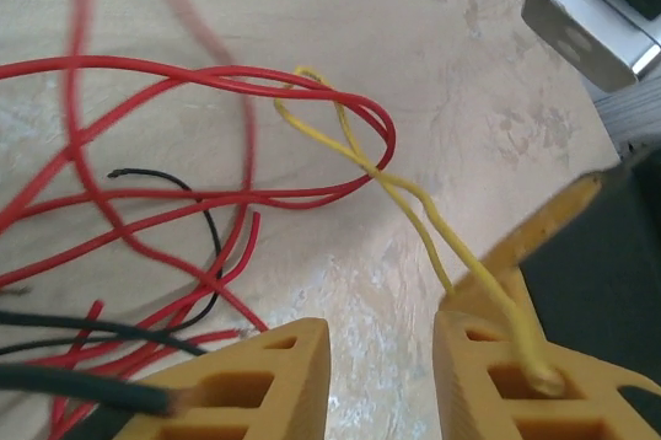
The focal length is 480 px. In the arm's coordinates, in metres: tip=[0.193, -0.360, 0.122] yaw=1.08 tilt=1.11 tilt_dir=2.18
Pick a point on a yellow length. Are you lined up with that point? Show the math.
Yellow length: at (541, 375)
Spot straight below the gripper: (169, 361)
Gap right in the image: about 0.002 m
Gap up in the image: about -0.009 m
Image right, in the arm's axes = (cos(yaw), sin(yaw)) = (cos(1.08), sin(1.08)) = (0.471, 0.882)
Image up, in the arm's axes = (-sin(yaw), cos(yaw)) = (-0.882, 0.471)
Move = gap right * image right + gap up * image up = 0.002 * (0.471, 0.882) + (-0.009) * (-0.882, 0.471) = (0.009, -0.002) m
Goal = tip + move = (0.193, -0.360) + (0.009, -0.002) = (0.202, -0.362) m
Length of the move = sqrt(0.009^2 + (-0.002)^2) = 0.009 m
Lined up (within 0.02 m)? 0.009 < 0.02, so yes
